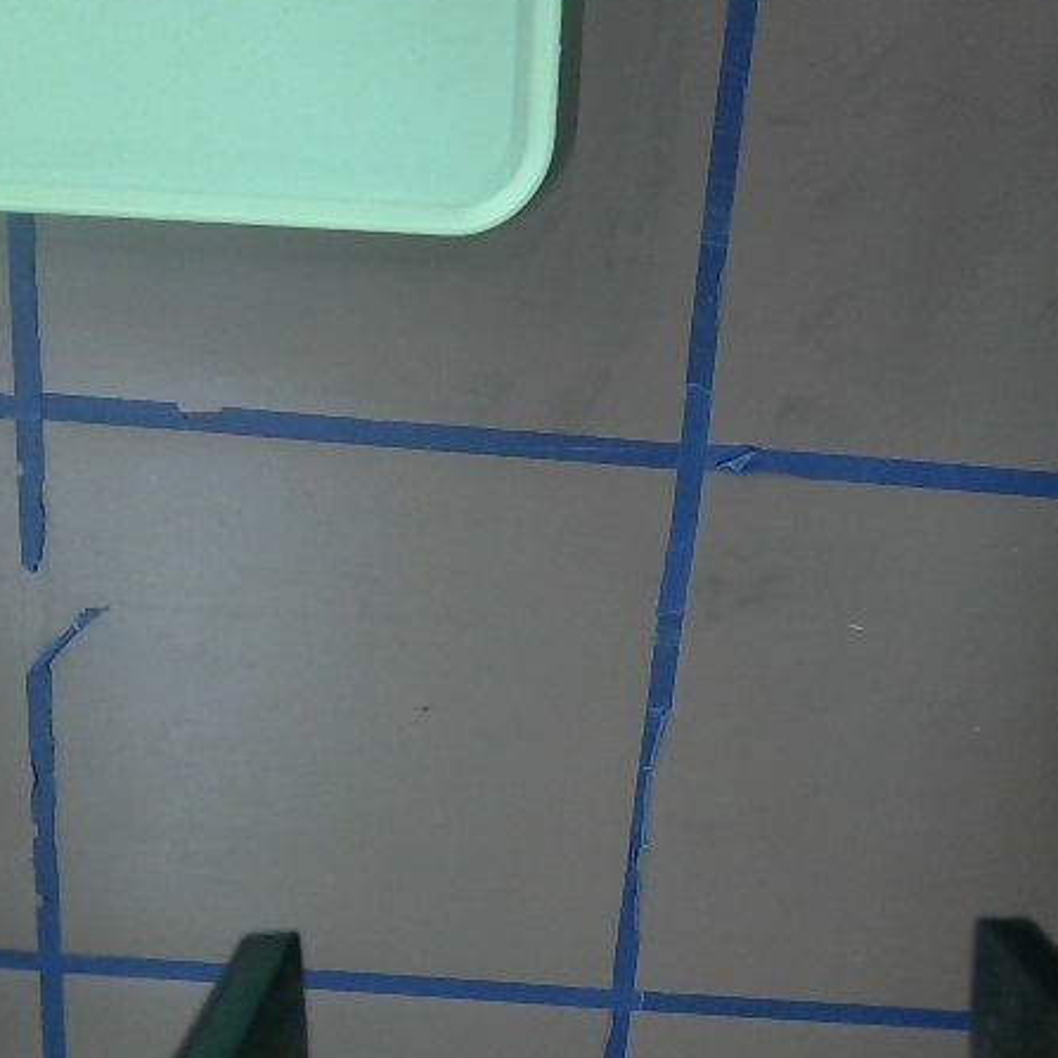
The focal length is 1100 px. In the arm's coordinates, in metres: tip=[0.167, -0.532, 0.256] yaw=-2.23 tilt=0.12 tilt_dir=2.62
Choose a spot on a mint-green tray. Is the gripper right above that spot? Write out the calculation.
Mint-green tray: pixel (384, 107)
Spot straight below the gripper: (573, 556)
Offset right in the picture: about -0.062 m
Offset up in the picture: about 0.160 m
Picture right, in the arm's axes = (cos(yaw), sin(yaw)) = (cos(-2.23), sin(-2.23)) = (-0.612, -0.790)
Picture up, in the arm's axes = (-sin(yaw), cos(yaw)) = (0.790, -0.612)
Move = offset right * picture right + offset up * picture up = -0.062 * (-0.612, -0.790) + 0.160 * (0.790, -0.612) = (0.164, -0.049) m
Target = tip + move = (0.167, -0.532) + (0.164, -0.049) = (0.331, -0.581) m
Length of the move = sqrt(0.164^2 + (-0.049)^2) = 0.171 m
Lined up (within 0.02 m)? 0.171 >= 0.02, so no
